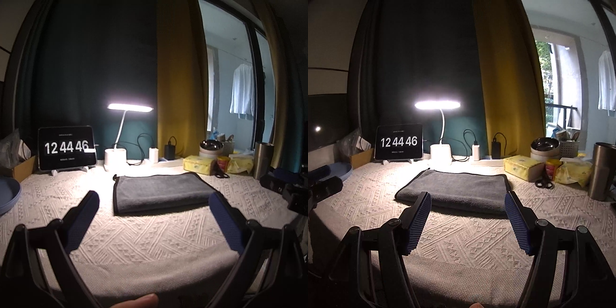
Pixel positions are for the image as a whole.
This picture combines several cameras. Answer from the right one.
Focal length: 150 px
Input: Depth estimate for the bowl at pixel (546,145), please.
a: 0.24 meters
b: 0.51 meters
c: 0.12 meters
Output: b: 0.51 meters
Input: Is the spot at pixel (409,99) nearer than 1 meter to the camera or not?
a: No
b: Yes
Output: b: Yes
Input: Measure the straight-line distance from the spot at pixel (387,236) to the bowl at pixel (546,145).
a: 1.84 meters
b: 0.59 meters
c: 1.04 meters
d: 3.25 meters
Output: b: 0.59 meters
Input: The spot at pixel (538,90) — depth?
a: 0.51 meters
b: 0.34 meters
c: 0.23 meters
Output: a: 0.51 meters
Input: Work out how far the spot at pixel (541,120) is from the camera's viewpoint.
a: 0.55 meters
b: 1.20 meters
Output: a: 0.55 meters
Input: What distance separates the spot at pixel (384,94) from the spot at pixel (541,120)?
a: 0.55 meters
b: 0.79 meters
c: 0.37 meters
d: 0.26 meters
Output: b: 0.79 meters
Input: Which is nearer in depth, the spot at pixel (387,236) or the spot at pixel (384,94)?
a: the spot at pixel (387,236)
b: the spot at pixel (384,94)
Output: a: the spot at pixel (387,236)
